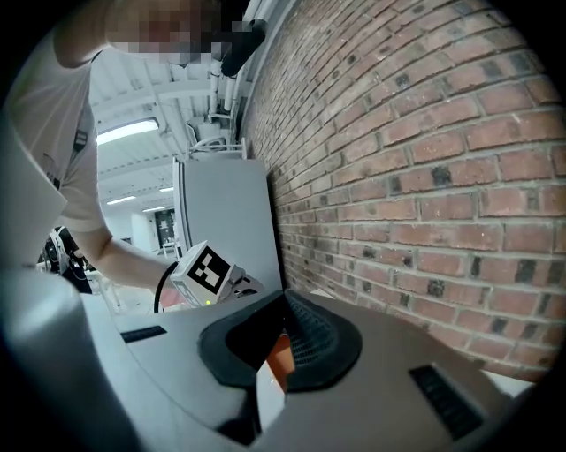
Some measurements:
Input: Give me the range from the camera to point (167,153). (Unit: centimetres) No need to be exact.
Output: 221
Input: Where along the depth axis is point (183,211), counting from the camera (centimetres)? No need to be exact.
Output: 62
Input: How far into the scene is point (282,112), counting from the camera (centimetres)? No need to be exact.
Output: 64
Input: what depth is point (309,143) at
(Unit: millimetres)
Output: 498
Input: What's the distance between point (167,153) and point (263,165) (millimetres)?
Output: 3102
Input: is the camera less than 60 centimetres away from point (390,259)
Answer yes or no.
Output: Yes
